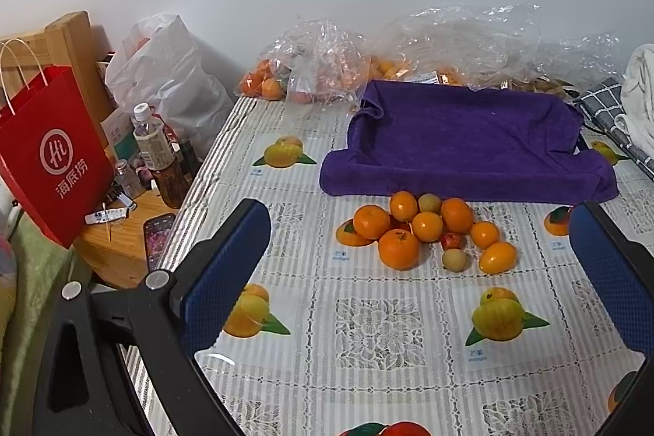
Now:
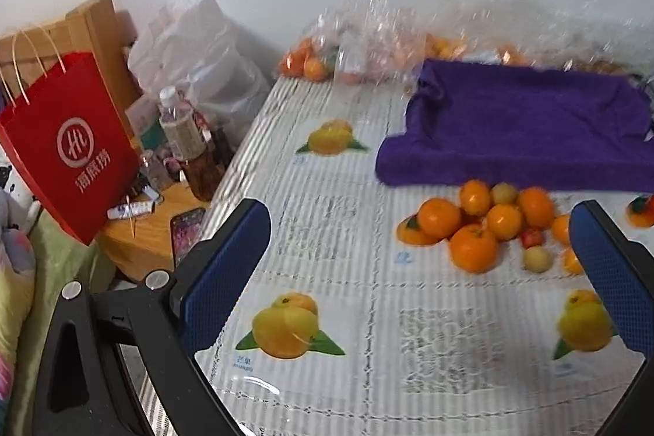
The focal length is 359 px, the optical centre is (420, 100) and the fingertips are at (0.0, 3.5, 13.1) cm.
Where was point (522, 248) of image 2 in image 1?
[442, 250]
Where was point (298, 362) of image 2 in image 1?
[253, 340]
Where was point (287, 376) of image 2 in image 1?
[244, 352]
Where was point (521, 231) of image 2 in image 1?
[442, 235]
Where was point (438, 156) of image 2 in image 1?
[373, 170]
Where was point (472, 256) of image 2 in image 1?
[397, 255]
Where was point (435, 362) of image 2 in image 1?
[364, 342]
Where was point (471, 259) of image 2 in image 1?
[396, 257]
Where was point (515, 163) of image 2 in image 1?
[444, 176]
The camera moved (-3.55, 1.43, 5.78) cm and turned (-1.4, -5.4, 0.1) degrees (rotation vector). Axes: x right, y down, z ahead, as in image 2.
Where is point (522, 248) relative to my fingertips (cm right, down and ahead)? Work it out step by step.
In image 1: (442, 250)
Lens distortion: too large to triangulate
Estimated depth ~ 30.7 cm
Right of the camera ~ 9.6 cm
Down from the camera ~ 13.9 cm
From the fingertips = (right, down, depth) - fingertips = (9.6, 13.9, 30.7) - (0.0, 3.5, 13.1) = (9.6, 10.4, 17.6) cm
Between the fingers? no
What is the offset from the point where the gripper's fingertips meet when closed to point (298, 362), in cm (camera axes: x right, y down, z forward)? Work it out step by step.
In image 1: (253, 340)
Lens distortion: too large to triangulate
Estimated depth ~ 20.6 cm
Right of the camera ~ -9.2 cm
Down from the camera ~ 19.8 cm
From the fingertips = (right, down, depth) - fingertips = (-9.2, 19.8, 20.6) - (0.0, 3.5, 13.1) = (-9.2, 16.3, 7.5) cm
Between the fingers? no
